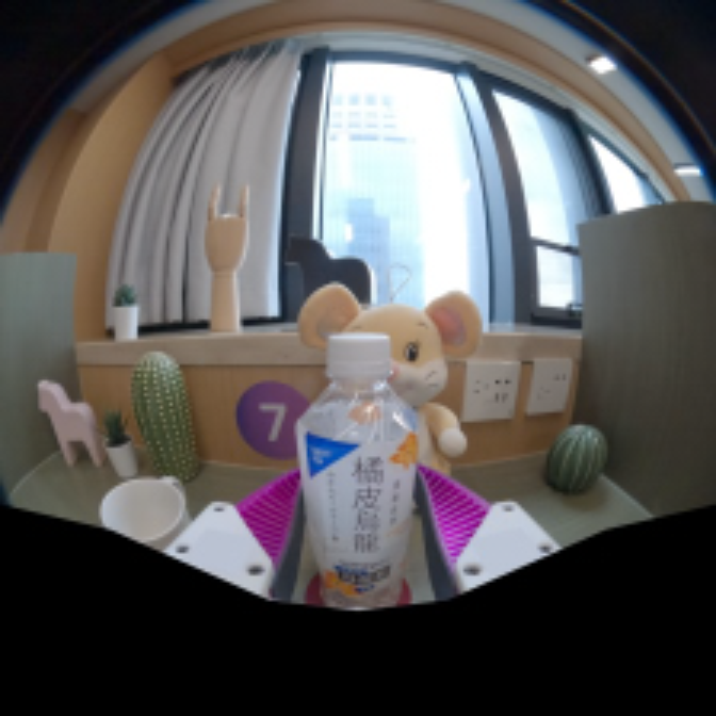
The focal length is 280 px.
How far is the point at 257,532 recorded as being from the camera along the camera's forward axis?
8.3 cm

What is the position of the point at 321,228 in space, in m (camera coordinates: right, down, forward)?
(-0.133, -0.454, 0.910)

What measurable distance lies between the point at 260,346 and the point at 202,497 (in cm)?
22.2

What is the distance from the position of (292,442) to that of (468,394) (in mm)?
252

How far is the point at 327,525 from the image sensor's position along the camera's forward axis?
4.82 inches

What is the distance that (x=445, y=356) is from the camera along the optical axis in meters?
0.294

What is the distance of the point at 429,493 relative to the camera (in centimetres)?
11.5

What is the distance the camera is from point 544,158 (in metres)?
0.868

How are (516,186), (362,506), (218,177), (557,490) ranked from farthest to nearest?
(516,186) > (218,177) > (557,490) > (362,506)

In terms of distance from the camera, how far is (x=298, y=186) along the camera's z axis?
78.5 cm

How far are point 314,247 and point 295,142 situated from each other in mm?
712

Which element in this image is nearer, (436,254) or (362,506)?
(362,506)

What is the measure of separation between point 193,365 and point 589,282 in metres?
0.627

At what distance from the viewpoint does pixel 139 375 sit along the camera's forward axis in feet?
0.884

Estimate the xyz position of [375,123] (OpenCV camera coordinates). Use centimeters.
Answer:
(7.1, -99.7, 86.9)

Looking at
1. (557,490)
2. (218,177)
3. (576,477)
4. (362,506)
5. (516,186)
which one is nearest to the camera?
(362,506)

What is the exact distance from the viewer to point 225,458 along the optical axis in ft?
1.243

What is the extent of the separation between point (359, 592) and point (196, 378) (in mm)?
346

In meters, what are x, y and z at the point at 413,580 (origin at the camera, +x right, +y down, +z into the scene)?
(0.050, 0.202, 0.187)

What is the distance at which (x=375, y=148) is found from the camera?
0.895 meters

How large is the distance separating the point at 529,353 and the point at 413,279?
0.707 meters

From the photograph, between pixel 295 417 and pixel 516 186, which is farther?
pixel 516 186

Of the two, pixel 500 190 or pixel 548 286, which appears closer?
pixel 500 190
